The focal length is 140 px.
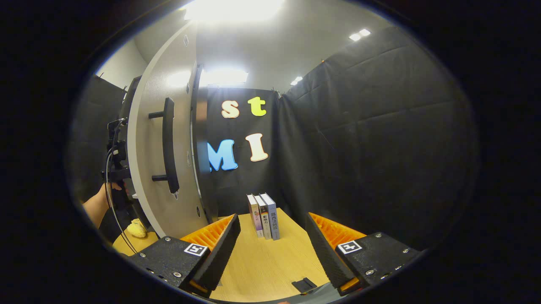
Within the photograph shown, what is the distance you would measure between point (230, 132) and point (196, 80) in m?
0.793

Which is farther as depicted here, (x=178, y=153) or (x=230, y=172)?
(x=230, y=172)

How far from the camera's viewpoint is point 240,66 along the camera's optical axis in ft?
7.078

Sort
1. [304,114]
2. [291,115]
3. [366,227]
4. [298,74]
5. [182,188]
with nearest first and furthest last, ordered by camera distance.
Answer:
[182,188] → [366,227] → [304,114] → [291,115] → [298,74]

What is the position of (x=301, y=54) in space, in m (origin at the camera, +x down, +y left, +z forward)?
(-2.136, -0.571, 1.820)

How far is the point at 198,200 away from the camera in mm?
413

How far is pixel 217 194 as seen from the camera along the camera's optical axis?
1037 mm

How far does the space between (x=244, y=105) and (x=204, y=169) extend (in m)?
0.991

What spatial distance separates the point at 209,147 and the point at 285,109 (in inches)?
33.62

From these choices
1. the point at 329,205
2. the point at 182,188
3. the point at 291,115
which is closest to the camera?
the point at 182,188

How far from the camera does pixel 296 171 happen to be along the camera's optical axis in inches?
43.71

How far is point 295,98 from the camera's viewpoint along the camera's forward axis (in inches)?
44.41

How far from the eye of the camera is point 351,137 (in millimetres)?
648

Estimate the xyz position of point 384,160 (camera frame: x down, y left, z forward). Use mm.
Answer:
(29, -533, 467)

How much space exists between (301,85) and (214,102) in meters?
0.857

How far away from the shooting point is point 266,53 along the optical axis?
181.3cm

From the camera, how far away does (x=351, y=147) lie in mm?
653

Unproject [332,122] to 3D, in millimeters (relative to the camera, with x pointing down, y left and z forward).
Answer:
(-231, -388, 769)

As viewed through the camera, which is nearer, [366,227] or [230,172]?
[366,227]

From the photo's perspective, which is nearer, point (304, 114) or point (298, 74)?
point (304, 114)

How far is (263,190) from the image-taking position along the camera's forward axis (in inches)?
45.50

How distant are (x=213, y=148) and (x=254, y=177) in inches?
18.56

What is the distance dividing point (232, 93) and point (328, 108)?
1.009m
